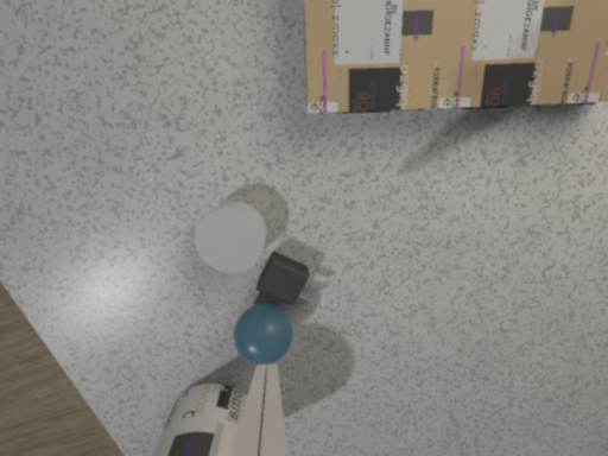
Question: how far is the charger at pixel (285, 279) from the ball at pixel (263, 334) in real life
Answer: Approx. 39 millimeters.

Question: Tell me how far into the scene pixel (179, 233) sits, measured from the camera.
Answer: Approx. 221 millimeters.

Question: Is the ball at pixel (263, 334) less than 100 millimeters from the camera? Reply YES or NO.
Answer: NO.

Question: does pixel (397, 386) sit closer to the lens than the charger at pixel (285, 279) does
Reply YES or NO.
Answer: NO.

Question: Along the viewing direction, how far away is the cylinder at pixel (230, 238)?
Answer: Approx. 201 millimeters.

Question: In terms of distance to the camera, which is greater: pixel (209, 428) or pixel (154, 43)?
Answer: Pixel (209, 428).

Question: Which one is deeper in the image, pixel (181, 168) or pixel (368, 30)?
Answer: Pixel (181, 168).

